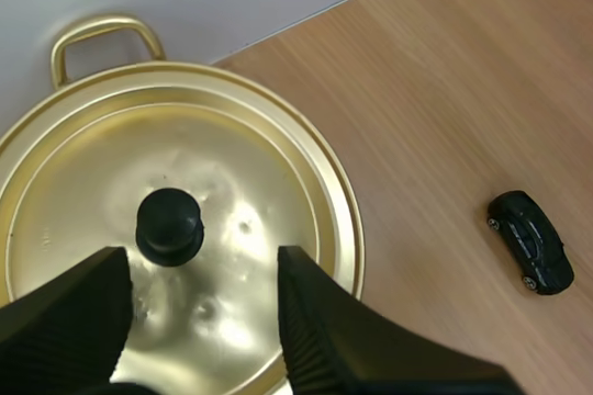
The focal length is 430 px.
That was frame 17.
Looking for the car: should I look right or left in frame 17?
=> right
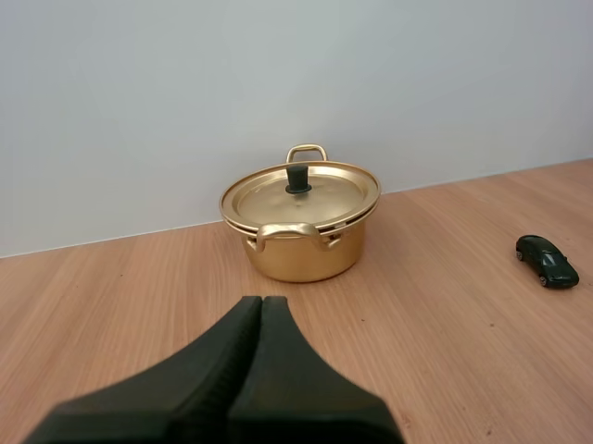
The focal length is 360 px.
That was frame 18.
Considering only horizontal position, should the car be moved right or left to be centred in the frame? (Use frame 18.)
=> left
